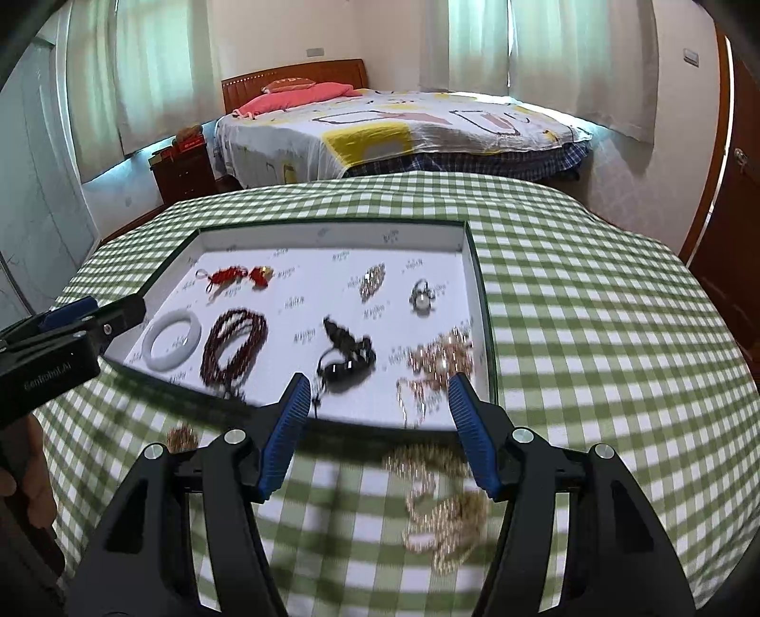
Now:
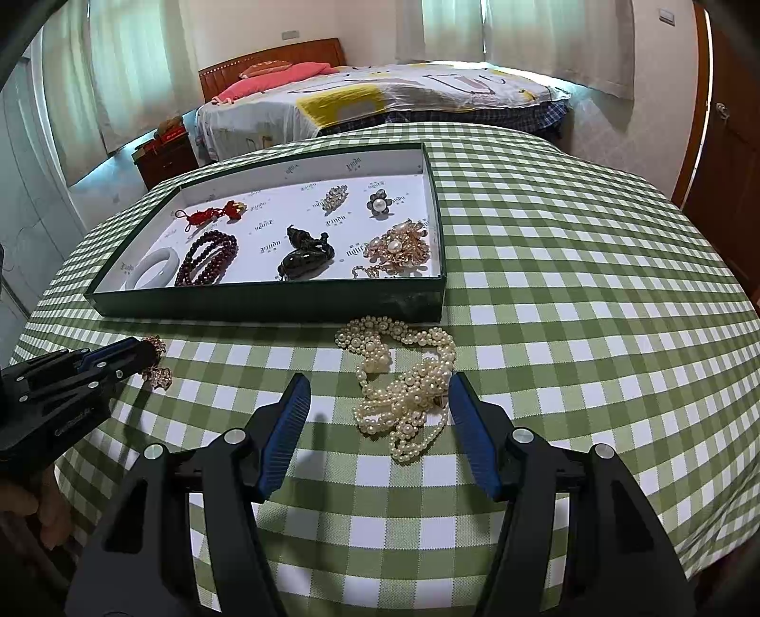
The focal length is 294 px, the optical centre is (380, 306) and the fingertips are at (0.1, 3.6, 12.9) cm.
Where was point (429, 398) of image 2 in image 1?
[468, 527]
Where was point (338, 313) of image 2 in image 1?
[384, 436]
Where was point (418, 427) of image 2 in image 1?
[456, 546]
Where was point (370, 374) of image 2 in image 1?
[417, 502]
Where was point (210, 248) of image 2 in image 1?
[236, 323]
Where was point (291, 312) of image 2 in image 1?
[334, 428]
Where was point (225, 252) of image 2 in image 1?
[255, 337]
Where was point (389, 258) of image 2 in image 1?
[434, 373]
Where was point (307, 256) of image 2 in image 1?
[350, 366]
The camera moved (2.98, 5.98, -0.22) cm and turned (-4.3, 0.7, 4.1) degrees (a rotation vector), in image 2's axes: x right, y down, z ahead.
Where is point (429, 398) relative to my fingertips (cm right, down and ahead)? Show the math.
Same point in image 1: (468, 527)
Lens distortion: too large to triangulate
Depth by eye ≈ 12.6 cm
Right of the camera ≈ 2.2 cm
Down from the camera ≈ 4.2 cm
Offset = (right, down, depth) - fingertips = (2.2, 4.2, 12.6) - (0.1, 3.6, 12.9) = (2.1, 0.6, -0.3) cm
Is that point where the fingertips would close? maybe
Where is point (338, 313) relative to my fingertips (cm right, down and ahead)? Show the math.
Same point in image 1: (384, 436)
Lens distortion: too large to triangulate
Depth by eye ≈ 16.1 cm
Right of the camera = (x - centre x) * depth / focal length = (338 - 380) * 16.1 / 294 = -2.3 cm
Down from the camera = (y - centre y) * depth / focal length = (313 - 306) * 16.1 / 294 = 0.4 cm
Offset = (right, down, depth) - fingertips = (-2.3, 0.4, 16.1) - (0.1, 3.6, 12.9) = (-2.4, -3.2, 3.2) cm
Is that point where the fingertips would close? no
